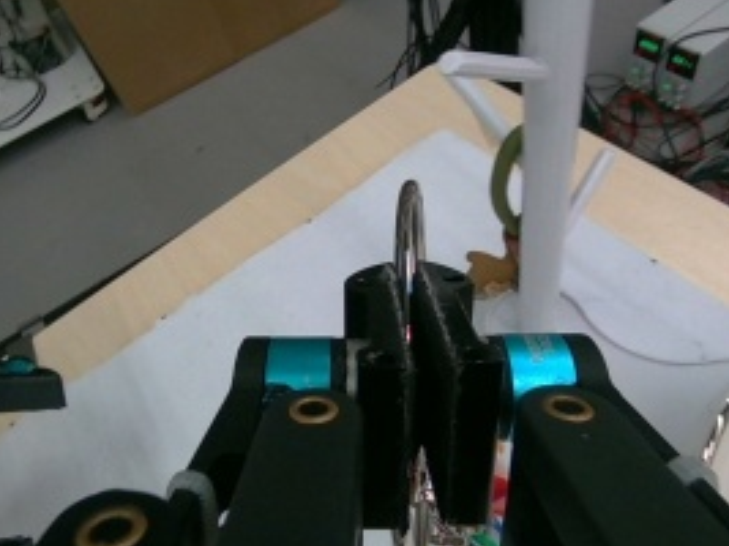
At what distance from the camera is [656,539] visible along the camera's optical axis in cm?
5.1

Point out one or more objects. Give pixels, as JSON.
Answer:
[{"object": "green ring", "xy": [506, 170]}, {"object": "metal key ring", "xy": [410, 233]}]

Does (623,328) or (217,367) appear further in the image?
(217,367)

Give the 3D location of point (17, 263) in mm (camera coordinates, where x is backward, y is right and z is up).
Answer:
(-1495, -897, 25)

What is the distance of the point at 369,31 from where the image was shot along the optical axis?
179.2 centimetres

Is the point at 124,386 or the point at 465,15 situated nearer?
the point at 124,386

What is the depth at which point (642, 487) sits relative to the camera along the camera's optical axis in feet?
0.187

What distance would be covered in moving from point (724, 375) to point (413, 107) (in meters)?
0.331

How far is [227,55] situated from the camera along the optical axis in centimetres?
180.2

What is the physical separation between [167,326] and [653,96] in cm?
126.2

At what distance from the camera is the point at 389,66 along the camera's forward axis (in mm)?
1669

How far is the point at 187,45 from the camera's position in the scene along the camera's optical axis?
1.712m

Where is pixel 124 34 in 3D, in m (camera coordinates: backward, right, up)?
(-1.597, -0.652, 0.647)

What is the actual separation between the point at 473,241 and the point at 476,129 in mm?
135

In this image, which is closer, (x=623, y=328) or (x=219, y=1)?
(x=623, y=328)

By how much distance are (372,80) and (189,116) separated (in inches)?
21.20

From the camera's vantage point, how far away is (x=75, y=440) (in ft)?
1.224

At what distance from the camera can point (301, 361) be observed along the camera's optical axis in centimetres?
8.8
